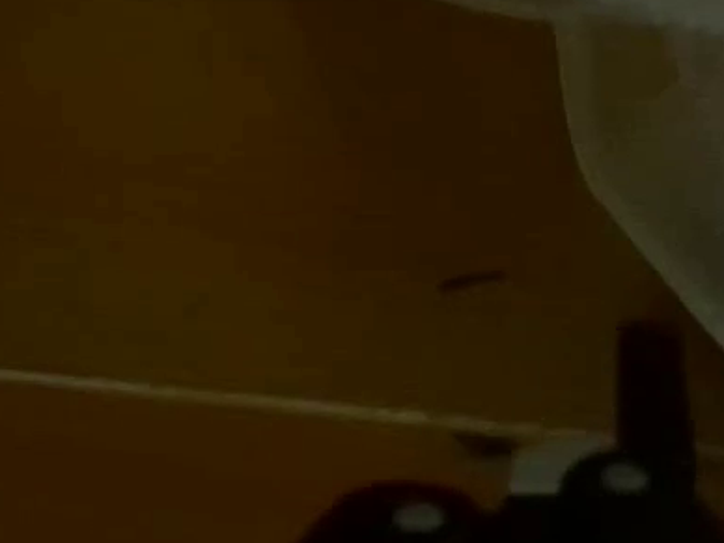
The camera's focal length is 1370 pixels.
| the spot at (17, 148) camera depth | 246mm |
| measured distance the spot at (495, 129) to the spot at (273, 146) | 39mm |
| camera-to-spot at (495, 129) distance | 245mm |
| range the spot at (17, 148) to the spot at (650, 359) | 134mm |
| the spot at (598, 486) or the spot at (461, 208) nearer camera | the spot at (598, 486) |
| the spot at (650, 359)-the spot at (439, 277) closer to camera | the spot at (650, 359) |
| the spot at (273, 146) depth | 246mm |
